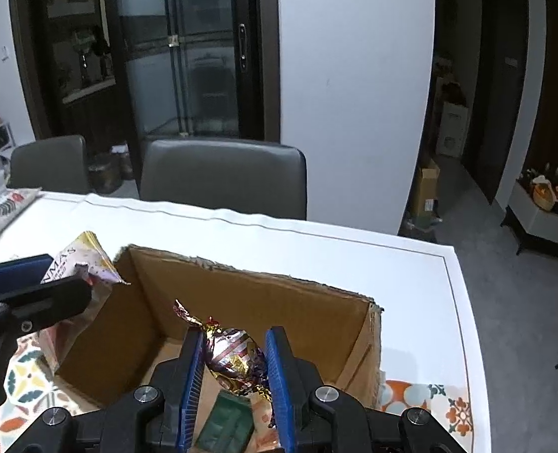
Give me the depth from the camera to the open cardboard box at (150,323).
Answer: Close to 32 cm.
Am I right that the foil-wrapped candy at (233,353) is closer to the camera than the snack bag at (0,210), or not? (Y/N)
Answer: Y
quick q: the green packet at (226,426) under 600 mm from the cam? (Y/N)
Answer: Y
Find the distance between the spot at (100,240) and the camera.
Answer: Somewhere near 52 cm.
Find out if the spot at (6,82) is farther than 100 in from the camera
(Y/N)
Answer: N
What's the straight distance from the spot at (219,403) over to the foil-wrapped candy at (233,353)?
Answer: I get 22 cm.
